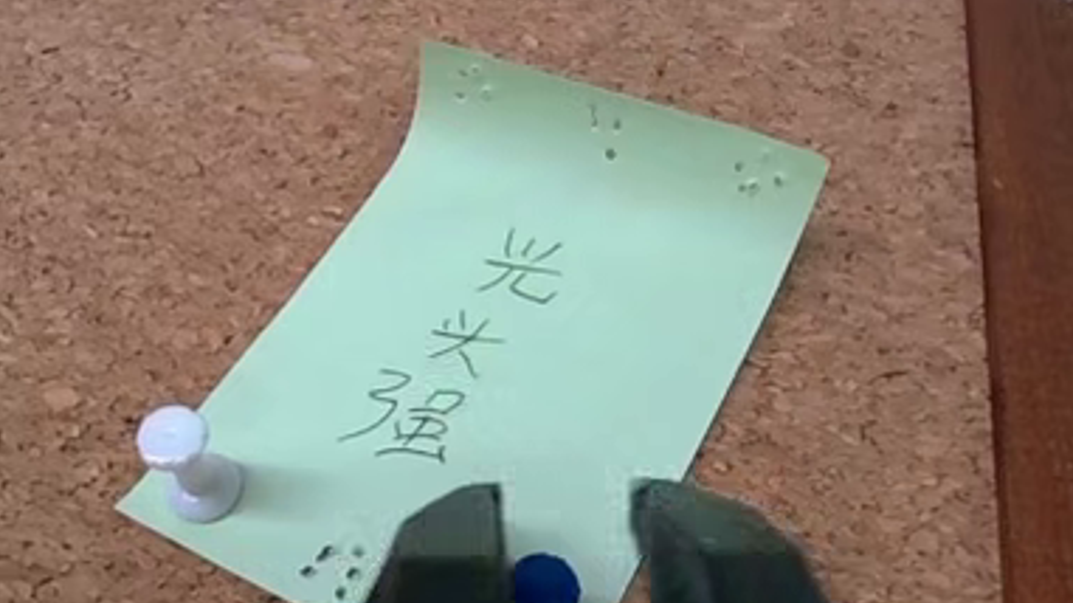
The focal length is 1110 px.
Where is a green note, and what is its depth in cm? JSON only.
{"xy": [528, 350], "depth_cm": 12.6}
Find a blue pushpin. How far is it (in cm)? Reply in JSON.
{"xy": [542, 587], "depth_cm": 9.6}
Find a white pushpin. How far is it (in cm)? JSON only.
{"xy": [181, 457], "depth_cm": 10.4}
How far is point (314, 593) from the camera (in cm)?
10.8
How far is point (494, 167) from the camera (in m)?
0.144
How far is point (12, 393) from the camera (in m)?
0.124
